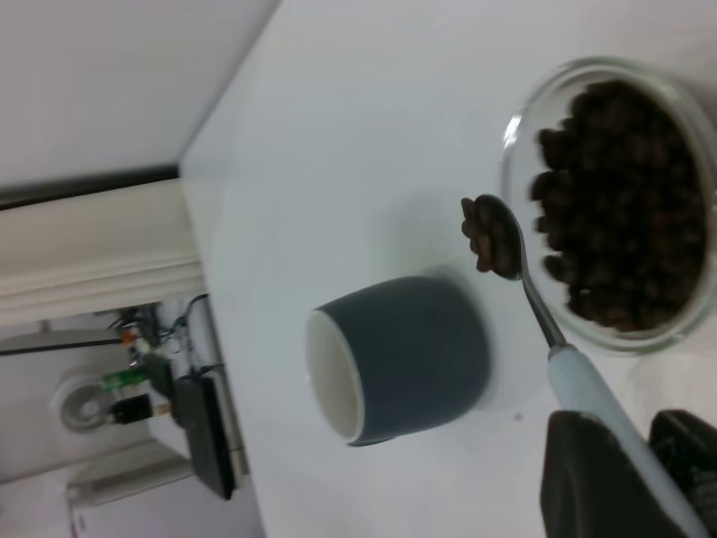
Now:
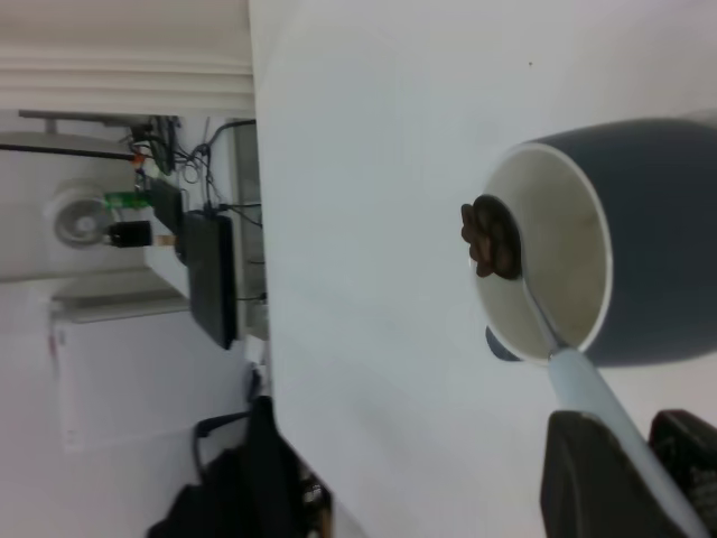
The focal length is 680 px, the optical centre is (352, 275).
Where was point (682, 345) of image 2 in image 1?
[431, 414]
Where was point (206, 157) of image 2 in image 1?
[185, 327]
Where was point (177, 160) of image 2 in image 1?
[161, 335]
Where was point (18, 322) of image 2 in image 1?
[36, 518]
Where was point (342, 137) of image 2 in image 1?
[265, 302]
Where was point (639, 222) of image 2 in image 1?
[370, 348]
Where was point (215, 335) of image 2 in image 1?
[217, 489]
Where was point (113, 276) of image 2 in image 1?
[122, 454]
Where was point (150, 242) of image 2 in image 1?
[151, 414]
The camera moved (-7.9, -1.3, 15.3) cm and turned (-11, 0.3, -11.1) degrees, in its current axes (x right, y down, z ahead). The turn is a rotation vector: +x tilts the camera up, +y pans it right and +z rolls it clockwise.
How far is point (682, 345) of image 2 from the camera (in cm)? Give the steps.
Same point in image 1: (431, 414)
Lens distortion: small
Without the rotation = (431, 414) rotated by (11, -0.3, 11.1) degrees = (411, 294)
Disparity in x = 411 − 682 = -271 px
Pixels from centre = 411 − 352 = 59 px
Depth = (focal length × move right − pixels from centre × move ahead) / disparity = (680 × (-7.9) − 59 × 15.3) / (-271) = (-5372 − 902.7) / (-271) = -6274.7 / (-271) = 23.2 cm
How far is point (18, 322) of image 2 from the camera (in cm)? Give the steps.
Same point in image 1: (36, 518)
Lens distortion: small
Without the rotation = (36, 518) rotated by (11, -0.3, 11.1) degrees = (17, 318)
Disparity in y = 318 − 322 = -4 px, too small to triangulate
Depth by eye ≈ 294.6 cm
